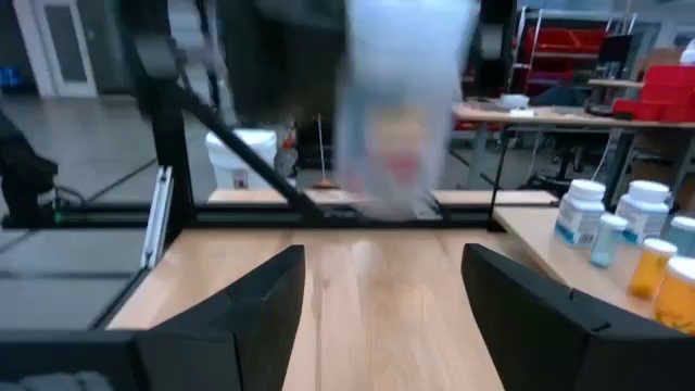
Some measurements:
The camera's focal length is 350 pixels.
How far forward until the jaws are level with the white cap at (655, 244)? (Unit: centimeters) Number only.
22.3
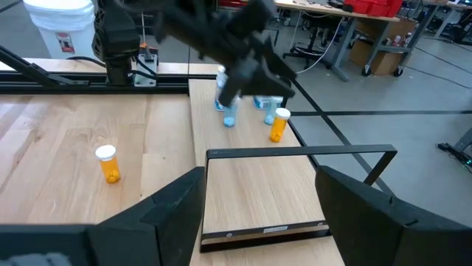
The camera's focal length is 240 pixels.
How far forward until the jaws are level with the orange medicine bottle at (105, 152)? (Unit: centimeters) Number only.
21.7
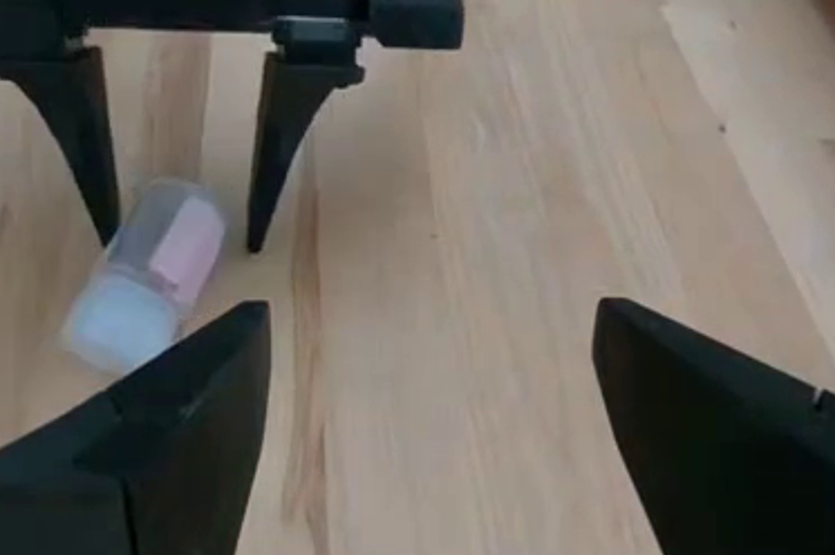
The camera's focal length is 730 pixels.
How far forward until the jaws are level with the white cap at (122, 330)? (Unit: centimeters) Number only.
10.8
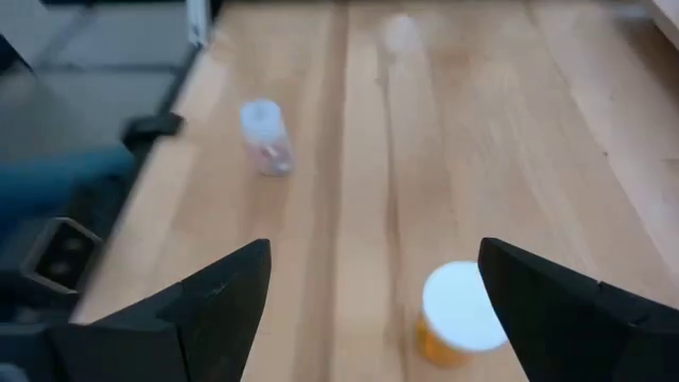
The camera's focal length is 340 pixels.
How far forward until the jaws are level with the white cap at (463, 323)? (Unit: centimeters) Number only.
3.5
